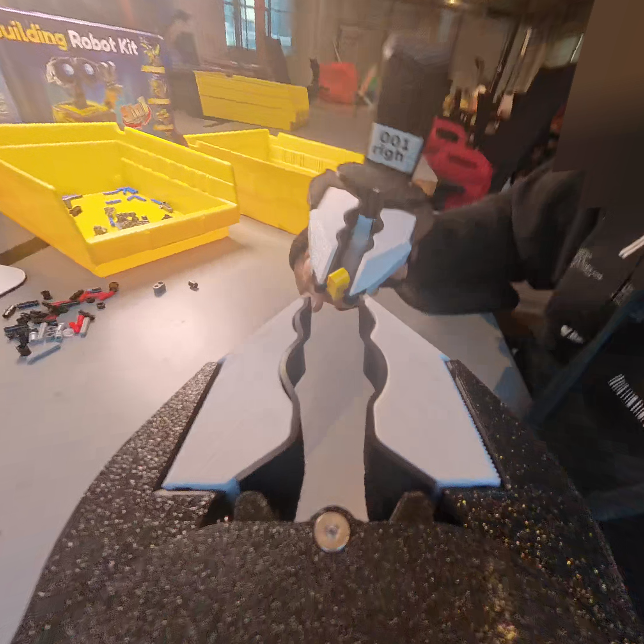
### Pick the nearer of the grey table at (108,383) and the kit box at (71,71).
the grey table

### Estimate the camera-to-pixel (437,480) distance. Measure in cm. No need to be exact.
6 cm

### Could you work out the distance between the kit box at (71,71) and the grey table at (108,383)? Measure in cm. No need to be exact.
54 cm

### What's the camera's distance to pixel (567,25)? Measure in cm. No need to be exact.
405 cm

